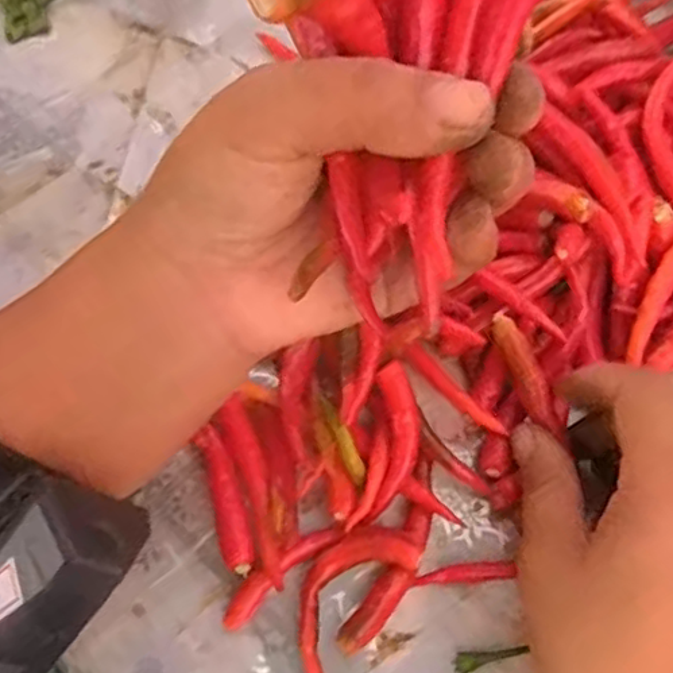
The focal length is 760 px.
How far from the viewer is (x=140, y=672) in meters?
0.263

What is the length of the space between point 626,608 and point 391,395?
0.114 metres

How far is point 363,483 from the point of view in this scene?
0.890ft

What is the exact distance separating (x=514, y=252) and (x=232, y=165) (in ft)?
0.449

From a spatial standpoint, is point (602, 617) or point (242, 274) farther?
point (242, 274)

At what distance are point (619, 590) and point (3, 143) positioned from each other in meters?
0.318

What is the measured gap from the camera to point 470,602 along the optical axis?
264 mm

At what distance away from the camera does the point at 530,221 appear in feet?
0.982

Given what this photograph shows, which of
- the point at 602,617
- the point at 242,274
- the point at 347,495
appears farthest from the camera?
the point at 347,495

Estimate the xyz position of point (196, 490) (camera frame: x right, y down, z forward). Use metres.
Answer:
(-0.053, 0.060, 0.292)

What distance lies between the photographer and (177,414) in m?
0.242

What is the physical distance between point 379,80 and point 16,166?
8.84 inches

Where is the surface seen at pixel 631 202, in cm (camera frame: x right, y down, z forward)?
(11.3, -5.0, 28.9)

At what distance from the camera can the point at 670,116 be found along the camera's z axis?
316mm

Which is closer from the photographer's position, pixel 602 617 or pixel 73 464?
pixel 602 617

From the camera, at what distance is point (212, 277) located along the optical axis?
0.221 m

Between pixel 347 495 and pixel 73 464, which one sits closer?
pixel 73 464

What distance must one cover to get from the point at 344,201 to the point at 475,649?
16.1cm

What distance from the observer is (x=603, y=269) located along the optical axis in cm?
29.3

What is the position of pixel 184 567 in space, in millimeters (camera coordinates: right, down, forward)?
(-56, 86, 279)

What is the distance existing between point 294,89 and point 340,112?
0.014m

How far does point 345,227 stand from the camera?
210 millimetres

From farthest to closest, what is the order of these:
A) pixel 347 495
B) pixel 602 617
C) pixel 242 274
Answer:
1. pixel 347 495
2. pixel 242 274
3. pixel 602 617
